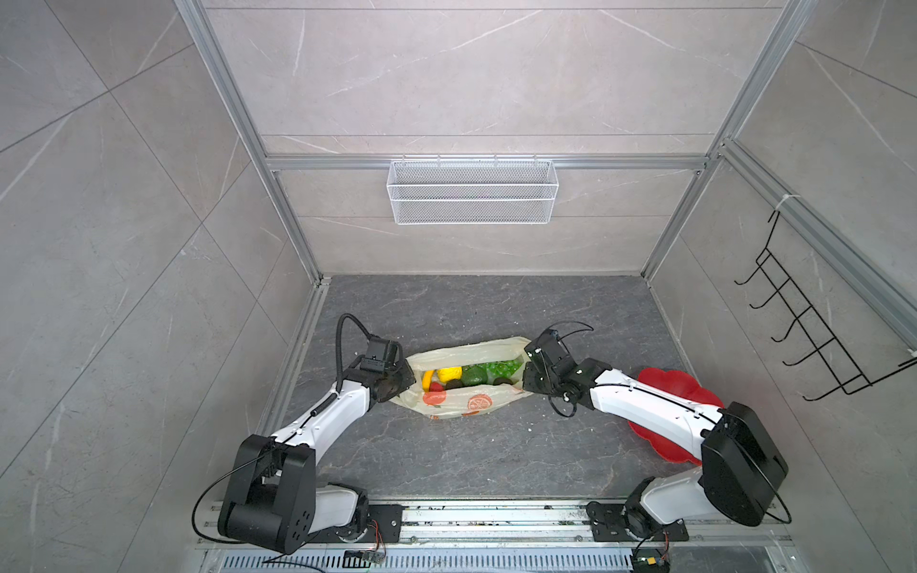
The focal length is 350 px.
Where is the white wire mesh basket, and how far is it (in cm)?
(415, 196), 90.3 cm
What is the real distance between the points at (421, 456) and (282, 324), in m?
0.581
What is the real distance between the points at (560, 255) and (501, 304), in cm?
27.0
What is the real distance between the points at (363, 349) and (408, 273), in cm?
33.7
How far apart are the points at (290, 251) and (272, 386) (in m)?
0.418
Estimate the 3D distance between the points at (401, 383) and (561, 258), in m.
0.731
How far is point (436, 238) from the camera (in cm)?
115.9
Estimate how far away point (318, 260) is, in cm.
123.4
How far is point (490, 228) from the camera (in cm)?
111.8
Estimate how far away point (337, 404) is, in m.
0.551
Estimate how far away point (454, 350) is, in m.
0.882
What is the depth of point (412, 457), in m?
0.844
